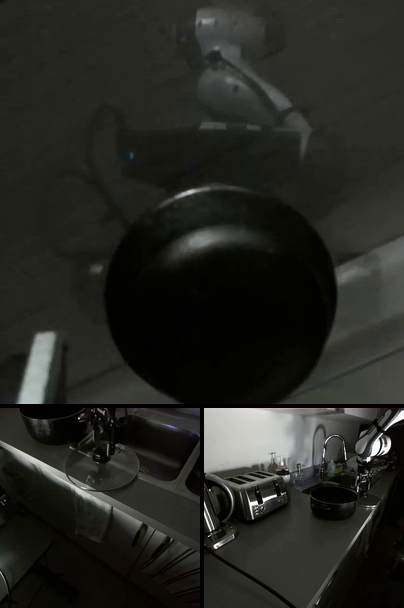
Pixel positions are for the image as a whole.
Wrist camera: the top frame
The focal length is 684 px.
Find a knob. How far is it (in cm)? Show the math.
Position in the image: (218, 308)
Endpoints: (171, 397), (272, 195)
Span in the image = √((272 − 171)² + (397 − 195)²) = 226 px
Actual span ≈ 5.2 cm
Distance from the camera = focal length × actual span ÷ span in the image = 684 × 5.2 ÷ 226 = 15.7 cm
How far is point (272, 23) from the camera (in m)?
0.203
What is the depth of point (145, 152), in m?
0.216
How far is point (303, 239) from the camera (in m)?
0.153
